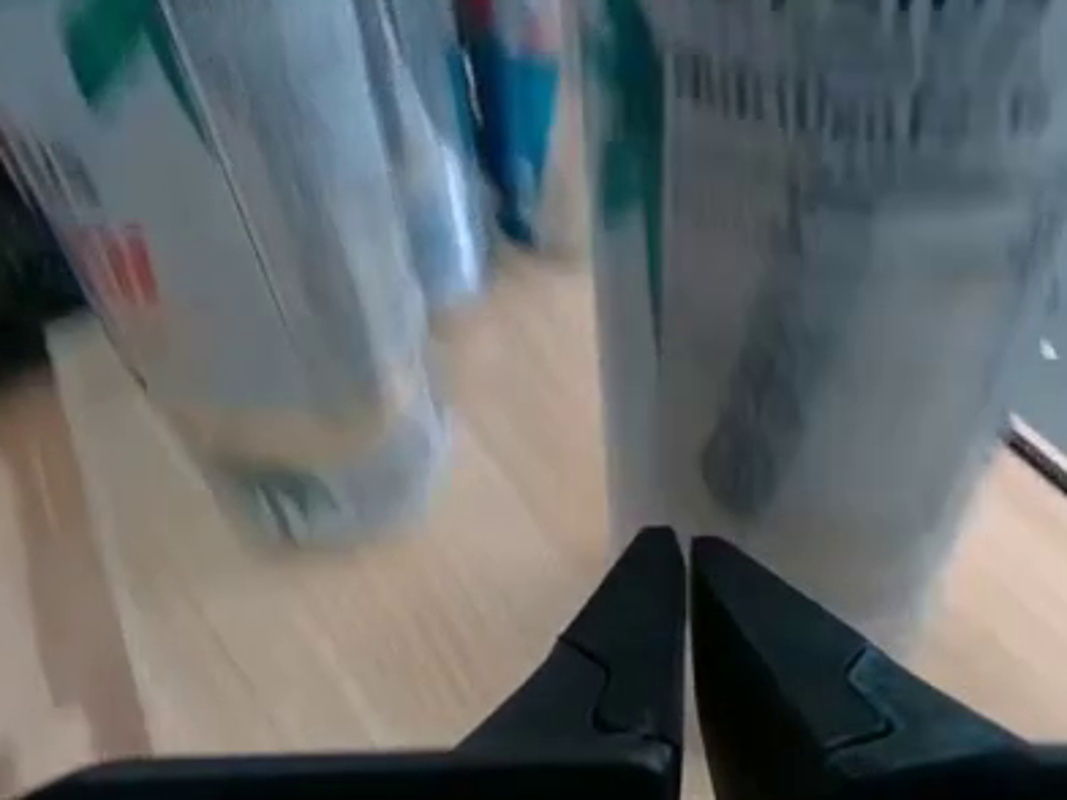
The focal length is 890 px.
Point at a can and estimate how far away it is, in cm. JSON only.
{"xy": [159, 36], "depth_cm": 11.2}
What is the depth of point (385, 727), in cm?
17.1
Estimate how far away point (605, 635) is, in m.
0.075
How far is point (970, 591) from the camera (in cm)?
18.9
